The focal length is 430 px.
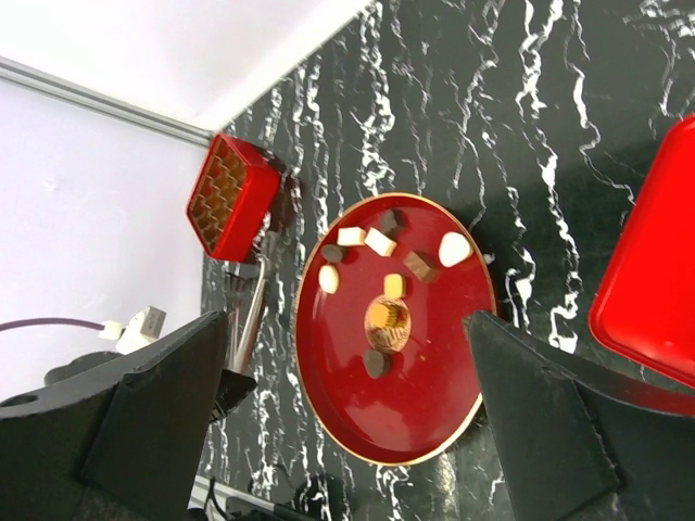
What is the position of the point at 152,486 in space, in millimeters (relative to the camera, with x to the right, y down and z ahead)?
(-44, 49, 93)

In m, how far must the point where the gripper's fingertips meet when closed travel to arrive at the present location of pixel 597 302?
0.27

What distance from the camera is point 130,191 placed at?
0.87m

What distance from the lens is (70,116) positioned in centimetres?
81.3

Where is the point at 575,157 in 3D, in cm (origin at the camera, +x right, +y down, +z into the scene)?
(19.8, -9.5, 37.4)

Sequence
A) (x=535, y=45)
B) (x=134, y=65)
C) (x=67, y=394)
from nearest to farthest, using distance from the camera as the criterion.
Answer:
(x=67, y=394) < (x=535, y=45) < (x=134, y=65)

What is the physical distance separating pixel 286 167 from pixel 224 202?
0.14m

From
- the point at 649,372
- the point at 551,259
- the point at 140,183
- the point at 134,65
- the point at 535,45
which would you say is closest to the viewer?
the point at 649,372

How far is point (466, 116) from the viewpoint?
46.5cm

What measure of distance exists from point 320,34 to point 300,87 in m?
0.09

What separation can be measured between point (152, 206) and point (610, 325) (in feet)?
2.82

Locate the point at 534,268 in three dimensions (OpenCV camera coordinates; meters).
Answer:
(0.167, 0.003, 0.388)

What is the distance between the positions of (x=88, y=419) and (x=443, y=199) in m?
0.44

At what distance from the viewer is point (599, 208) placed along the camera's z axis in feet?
1.16

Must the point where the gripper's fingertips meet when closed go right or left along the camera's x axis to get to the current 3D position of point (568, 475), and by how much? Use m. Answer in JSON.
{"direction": "right", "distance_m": 0.044}

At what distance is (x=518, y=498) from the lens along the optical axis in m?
0.11

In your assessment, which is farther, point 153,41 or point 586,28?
point 153,41

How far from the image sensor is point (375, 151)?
56.2 centimetres

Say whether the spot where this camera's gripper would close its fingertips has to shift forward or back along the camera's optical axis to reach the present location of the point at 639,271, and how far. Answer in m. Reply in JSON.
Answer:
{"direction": "forward", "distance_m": 0.175}

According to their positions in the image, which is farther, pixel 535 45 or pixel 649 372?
pixel 535 45

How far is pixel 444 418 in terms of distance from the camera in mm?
429

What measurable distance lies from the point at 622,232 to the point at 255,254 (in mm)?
565

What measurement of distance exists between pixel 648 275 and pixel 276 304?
0.50 meters

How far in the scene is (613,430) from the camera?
0.222 ft

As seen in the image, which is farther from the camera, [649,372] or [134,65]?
[134,65]

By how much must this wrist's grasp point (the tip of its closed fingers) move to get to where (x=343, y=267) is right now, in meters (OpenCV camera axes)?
(-0.009, -0.016, 0.422)

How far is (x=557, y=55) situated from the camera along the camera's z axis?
39.9cm
